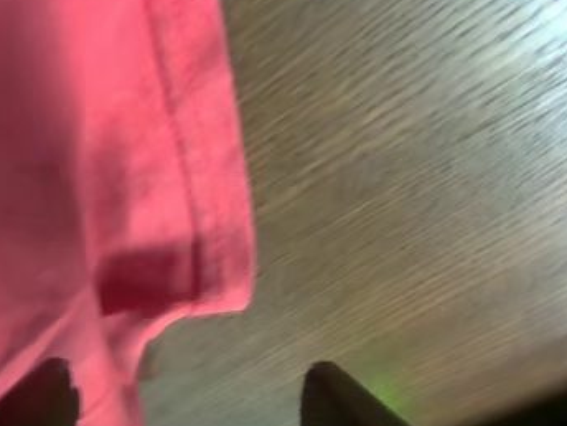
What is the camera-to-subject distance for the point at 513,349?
18.3 centimetres

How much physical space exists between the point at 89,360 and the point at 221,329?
0.043 meters

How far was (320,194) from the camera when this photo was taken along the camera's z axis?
0.459 feet

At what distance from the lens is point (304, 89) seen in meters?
0.123

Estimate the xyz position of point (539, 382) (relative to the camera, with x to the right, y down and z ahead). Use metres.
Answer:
(0.082, 0.055, 0.193)

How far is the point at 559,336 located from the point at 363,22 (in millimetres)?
121

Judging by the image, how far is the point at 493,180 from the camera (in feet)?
0.472

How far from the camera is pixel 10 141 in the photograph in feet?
0.364

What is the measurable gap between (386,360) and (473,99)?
0.089 metres

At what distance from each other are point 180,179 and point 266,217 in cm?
2.5

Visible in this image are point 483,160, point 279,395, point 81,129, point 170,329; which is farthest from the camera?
point 279,395

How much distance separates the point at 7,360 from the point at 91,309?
33 mm

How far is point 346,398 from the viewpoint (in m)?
0.080

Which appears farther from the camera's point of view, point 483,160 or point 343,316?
point 343,316

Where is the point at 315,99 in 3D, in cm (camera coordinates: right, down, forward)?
(0.7, -2.6, 12.5)

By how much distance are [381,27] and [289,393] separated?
4.83 inches

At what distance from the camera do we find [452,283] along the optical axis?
163 millimetres

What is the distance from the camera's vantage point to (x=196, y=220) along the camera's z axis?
0.450 ft

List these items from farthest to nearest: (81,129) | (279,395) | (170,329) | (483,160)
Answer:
(279,395) → (170,329) → (483,160) → (81,129)

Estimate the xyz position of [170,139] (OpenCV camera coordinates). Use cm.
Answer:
(-2.7, -1.7, 12.4)

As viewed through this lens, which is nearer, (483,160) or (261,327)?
(483,160)

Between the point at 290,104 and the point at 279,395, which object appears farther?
the point at 279,395

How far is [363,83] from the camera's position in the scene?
12.4cm
